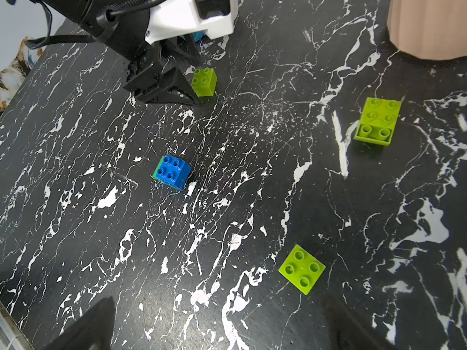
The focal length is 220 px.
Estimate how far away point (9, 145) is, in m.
0.496
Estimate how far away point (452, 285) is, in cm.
18.5
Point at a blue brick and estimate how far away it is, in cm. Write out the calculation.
Location: (173, 166)
Edges: (158, 164), (187, 178)
Span in the image = sqrt((187 - 158)^2 + (178 - 164)^2) = 32 px
Actual span ≈ 4.5 cm
Depth = focal length * actual span / span in the image = 220 * 4.5 / 32 = 30.9 cm
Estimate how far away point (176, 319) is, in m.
0.253
